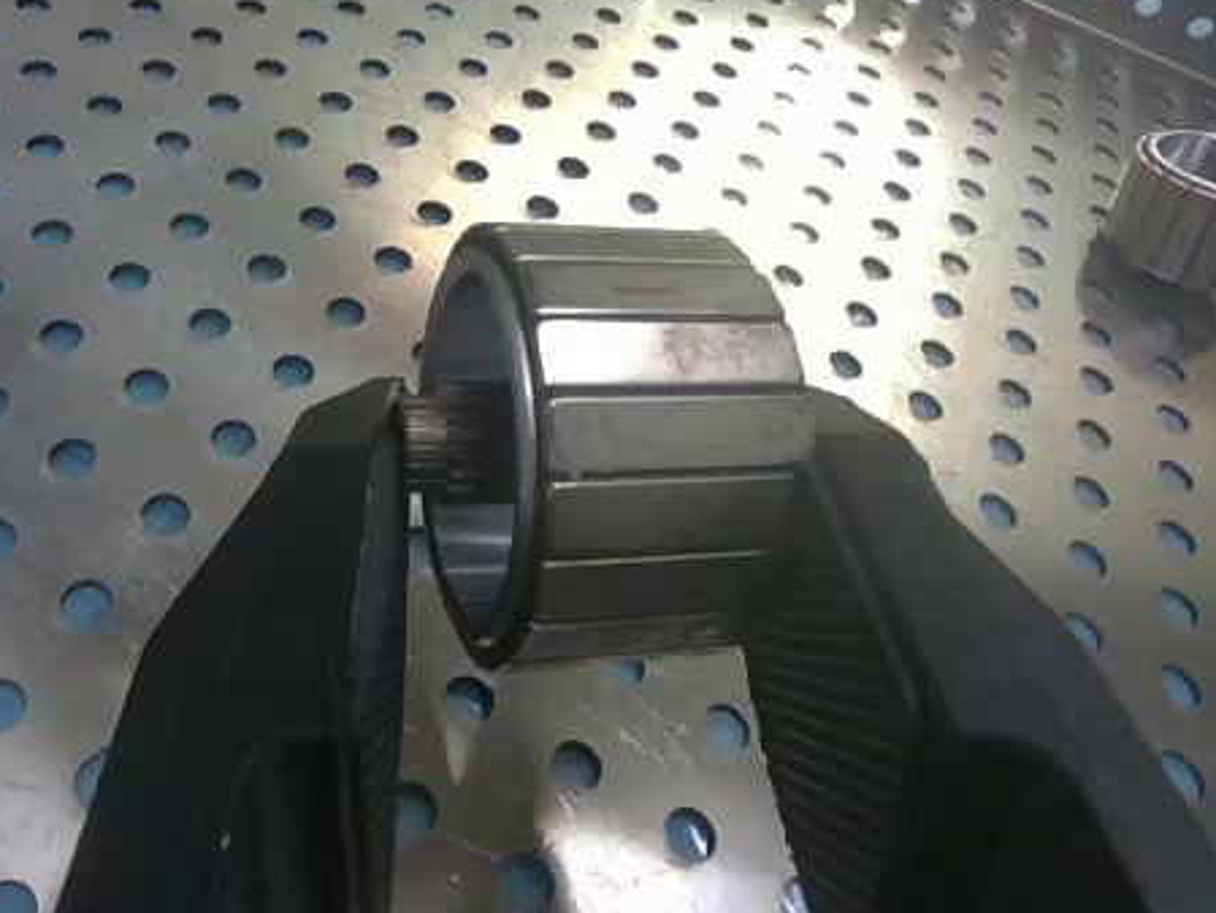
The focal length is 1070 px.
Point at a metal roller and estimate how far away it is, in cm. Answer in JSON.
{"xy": [605, 423], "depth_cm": 7.5}
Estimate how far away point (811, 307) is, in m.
0.195
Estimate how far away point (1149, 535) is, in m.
0.171
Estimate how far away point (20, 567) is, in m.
0.128
